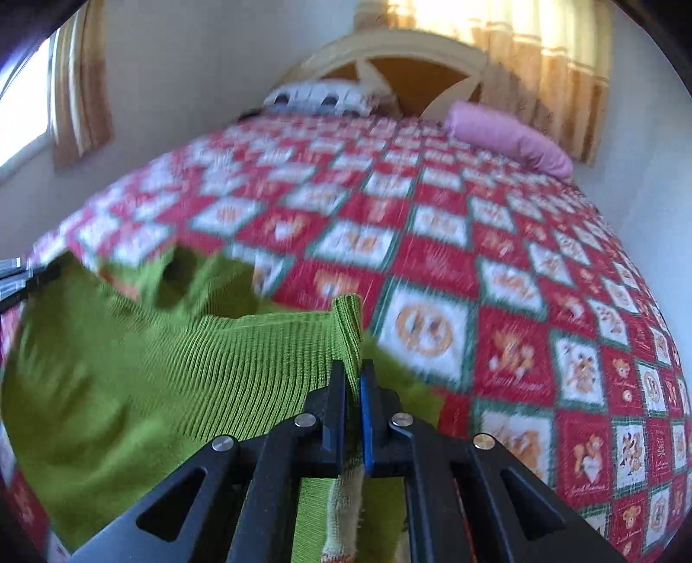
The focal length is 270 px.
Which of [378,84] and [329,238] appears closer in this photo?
[329,238]

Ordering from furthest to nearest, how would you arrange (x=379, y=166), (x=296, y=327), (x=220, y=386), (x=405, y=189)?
1. (x=379, y=166)
2. (x=405, y=189)
3. (x=296, y=327)
4. (x=220, y=386)

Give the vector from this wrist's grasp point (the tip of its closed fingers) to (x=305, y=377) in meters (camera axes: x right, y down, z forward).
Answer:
(-0.024, 0.008, 0.014)

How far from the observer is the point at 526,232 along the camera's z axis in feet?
1.162

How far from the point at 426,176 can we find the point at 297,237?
0.327 metres

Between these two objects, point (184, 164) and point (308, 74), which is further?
point (308, 74)

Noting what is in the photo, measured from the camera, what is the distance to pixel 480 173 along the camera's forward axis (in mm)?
546

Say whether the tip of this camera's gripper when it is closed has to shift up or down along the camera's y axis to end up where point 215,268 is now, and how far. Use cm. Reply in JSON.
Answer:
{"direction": "up", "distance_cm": 6.1}

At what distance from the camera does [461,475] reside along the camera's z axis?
0.185 feet

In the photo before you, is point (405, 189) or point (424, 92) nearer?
point (405, 189)

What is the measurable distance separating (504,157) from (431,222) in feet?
2.250

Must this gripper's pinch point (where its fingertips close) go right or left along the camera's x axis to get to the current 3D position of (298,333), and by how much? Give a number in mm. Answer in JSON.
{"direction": "left", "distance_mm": 32}

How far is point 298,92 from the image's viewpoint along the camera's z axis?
0.955 metres

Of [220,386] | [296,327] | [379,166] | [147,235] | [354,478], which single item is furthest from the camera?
[379,166]

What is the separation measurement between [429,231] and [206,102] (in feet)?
6.168

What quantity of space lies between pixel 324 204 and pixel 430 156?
1.327ft

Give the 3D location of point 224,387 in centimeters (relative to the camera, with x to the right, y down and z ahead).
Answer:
(-7.2, 5.3, 13.8)

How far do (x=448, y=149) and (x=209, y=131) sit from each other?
1.629 meters

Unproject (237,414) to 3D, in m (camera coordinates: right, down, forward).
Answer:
(-0.060, 0.065, 0.127)

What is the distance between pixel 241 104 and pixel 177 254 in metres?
1.706

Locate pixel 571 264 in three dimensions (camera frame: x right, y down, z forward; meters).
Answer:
(0.356, -0.052, 0.307)

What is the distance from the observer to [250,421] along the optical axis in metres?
0.125

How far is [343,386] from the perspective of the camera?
0.097 meters

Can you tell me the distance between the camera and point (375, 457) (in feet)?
0.200

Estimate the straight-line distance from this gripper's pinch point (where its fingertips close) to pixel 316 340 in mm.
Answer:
39

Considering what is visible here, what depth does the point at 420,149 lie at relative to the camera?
628mm

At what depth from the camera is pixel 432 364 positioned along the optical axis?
18.8cm
